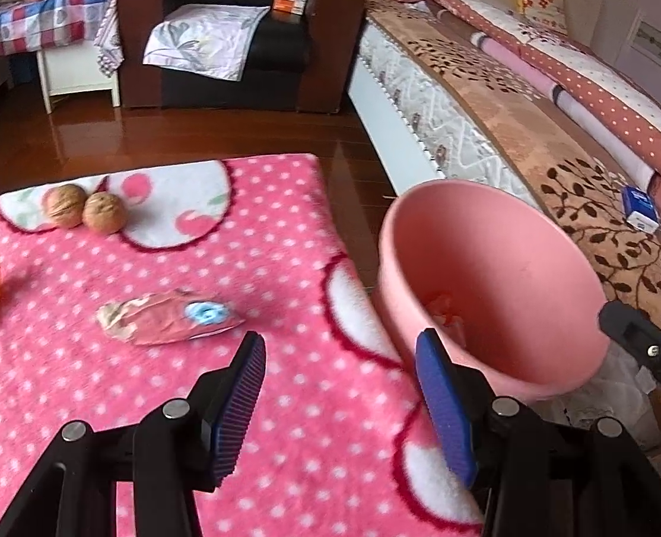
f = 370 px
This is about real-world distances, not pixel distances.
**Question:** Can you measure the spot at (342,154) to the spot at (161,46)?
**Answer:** approx. 78.0 centimetres

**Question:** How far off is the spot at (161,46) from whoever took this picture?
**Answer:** approx. 101.0 centimetres

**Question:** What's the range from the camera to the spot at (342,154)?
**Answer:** approx. 126.1 centimetres

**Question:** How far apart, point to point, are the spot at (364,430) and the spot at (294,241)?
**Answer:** approx. 15.0 centimetres

